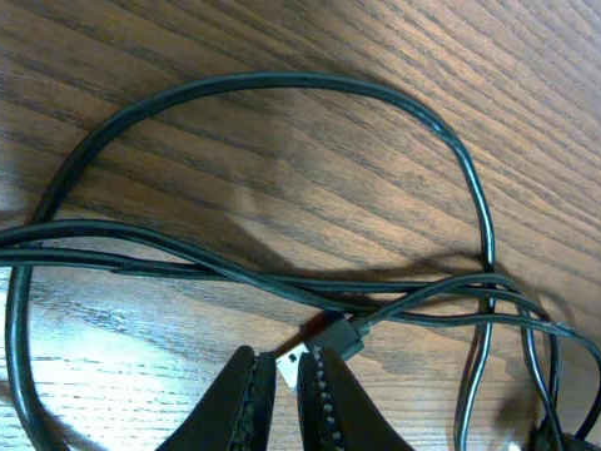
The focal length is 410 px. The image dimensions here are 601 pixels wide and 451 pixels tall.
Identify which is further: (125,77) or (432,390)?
(432,390)

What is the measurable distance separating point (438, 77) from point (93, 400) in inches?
6.13

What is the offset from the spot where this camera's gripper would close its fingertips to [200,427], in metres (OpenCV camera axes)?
(-0.011, -0.004, -0.035)

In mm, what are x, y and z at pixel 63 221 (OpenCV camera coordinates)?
(-61, -1, 102)

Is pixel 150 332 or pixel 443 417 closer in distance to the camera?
pixel 150 332

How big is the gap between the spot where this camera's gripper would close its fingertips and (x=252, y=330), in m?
0.044

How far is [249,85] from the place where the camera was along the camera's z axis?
0.382ft

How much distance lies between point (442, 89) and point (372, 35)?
0.115 ft

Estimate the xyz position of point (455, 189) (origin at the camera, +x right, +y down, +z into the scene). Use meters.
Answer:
(0.061, -0.014, 0.163)

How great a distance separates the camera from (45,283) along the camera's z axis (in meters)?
0.106

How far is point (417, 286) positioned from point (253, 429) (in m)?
0.103

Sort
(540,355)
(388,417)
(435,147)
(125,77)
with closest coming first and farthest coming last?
1. (125,77)
2. (435,147)
3. (388,417)
4. (540,355)

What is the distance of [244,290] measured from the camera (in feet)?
0.435

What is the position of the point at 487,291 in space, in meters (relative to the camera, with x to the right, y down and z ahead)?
(0.082, 0.029, 0.181)

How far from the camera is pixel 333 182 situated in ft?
0.451

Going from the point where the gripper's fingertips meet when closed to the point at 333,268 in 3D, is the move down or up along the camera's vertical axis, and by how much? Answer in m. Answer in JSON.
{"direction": "up", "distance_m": 0.018}

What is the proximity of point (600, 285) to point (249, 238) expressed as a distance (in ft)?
0.690

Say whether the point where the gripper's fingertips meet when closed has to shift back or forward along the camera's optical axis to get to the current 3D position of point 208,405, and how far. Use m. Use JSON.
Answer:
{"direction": "back", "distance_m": 0.029}

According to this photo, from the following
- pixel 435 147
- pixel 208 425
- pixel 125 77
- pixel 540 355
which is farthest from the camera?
pixel 540 355

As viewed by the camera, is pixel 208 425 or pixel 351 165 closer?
pixel 208 425

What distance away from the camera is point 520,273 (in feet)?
0.638

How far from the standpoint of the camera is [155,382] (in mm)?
127

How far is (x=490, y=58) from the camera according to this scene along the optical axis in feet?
0.508

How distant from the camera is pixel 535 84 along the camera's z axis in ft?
0.553

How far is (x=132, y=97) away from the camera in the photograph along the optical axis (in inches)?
4.11

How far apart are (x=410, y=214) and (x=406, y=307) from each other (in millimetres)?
37

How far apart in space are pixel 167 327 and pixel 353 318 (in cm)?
6.7
